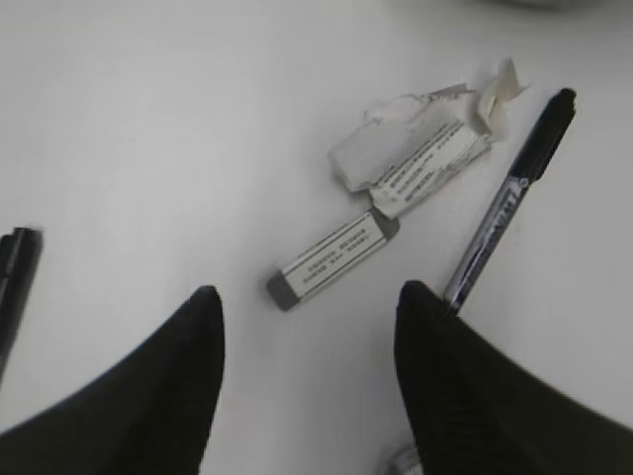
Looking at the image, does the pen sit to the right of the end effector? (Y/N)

Y

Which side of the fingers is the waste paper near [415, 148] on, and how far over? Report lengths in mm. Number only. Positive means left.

-42

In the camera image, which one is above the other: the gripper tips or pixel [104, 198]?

pixel [104, 198]

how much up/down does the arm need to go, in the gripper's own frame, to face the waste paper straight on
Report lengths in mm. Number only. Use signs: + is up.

+19

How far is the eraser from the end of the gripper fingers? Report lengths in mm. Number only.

83

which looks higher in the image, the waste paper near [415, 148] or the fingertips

the waste paper near [415, 148]

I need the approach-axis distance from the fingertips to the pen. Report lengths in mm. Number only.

101

